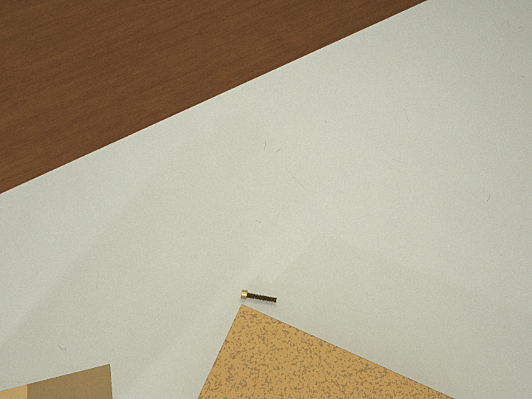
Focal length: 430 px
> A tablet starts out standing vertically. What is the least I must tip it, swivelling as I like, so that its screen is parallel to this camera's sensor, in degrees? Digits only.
63
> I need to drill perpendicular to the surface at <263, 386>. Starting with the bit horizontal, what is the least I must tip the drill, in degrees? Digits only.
90
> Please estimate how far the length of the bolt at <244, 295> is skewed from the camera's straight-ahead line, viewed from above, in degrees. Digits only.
81
